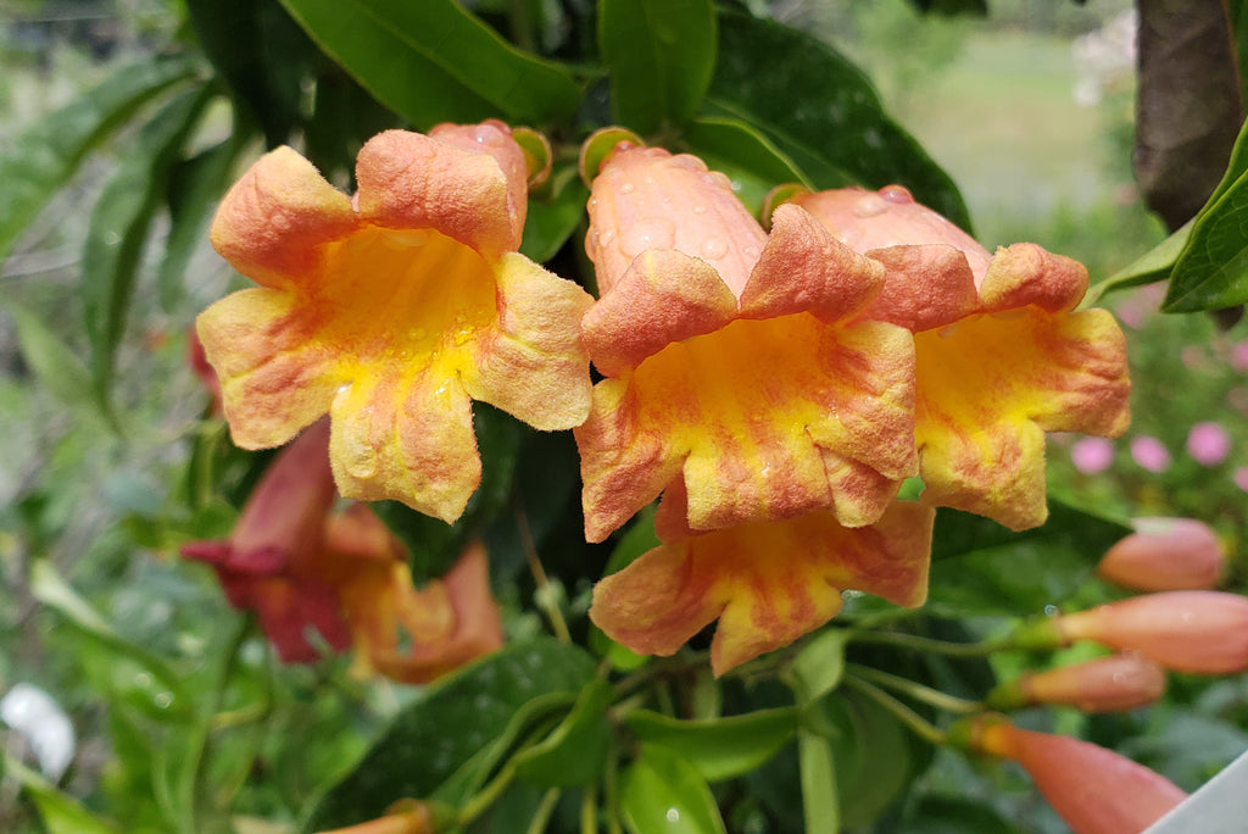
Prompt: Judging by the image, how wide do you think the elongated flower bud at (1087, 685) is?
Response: The real width of the elongated flower bud at (1087, 685) is roughly 0.7 centimetres.

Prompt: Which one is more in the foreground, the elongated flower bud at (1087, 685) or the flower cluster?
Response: Weighing the elongated flower bud at (1087, 685) against the flower cluster for camera distance, the nearer is the flower cluster.

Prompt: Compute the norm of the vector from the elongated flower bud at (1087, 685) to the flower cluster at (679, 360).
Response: The vector from the elongated flower bud at (1087, 685) to the flower cluster at (679, 360) has a length of 9.4 centimetres.

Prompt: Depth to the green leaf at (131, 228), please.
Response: The green leaf at (131, 228) is at a depth of 19.4 centimetres.

